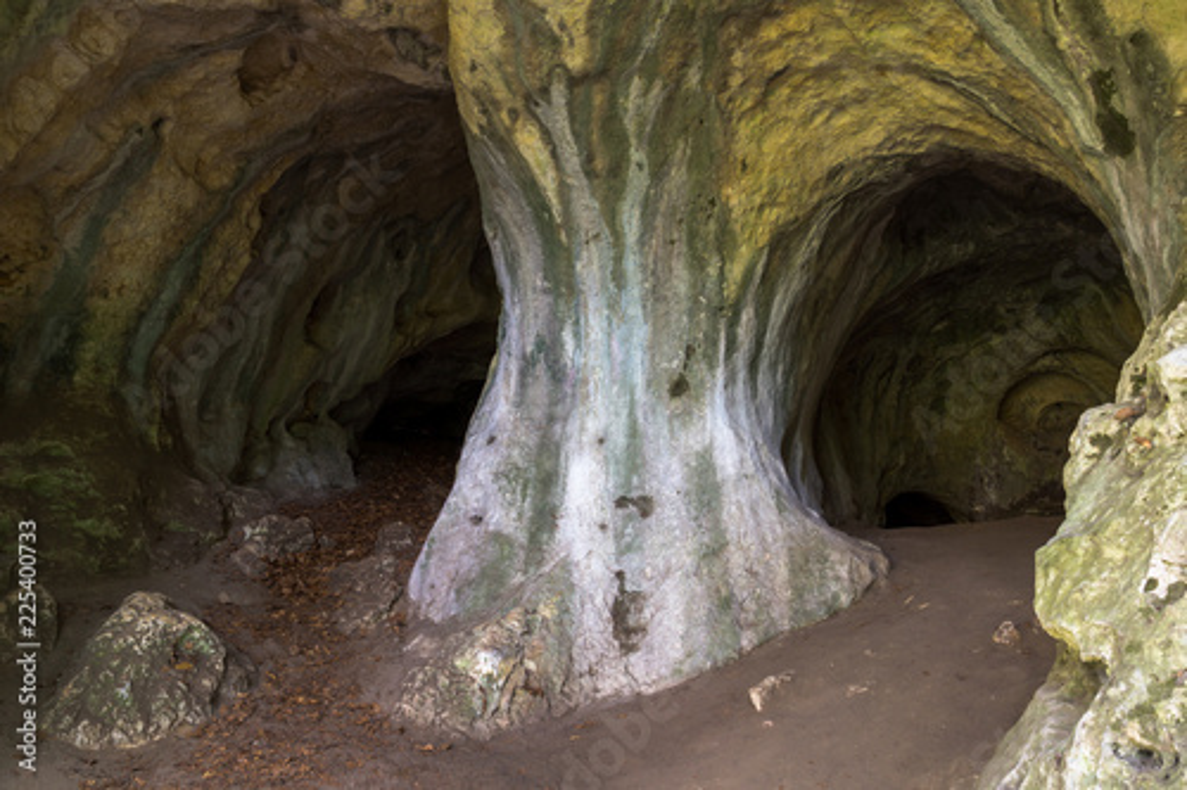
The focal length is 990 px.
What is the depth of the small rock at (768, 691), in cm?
637.9
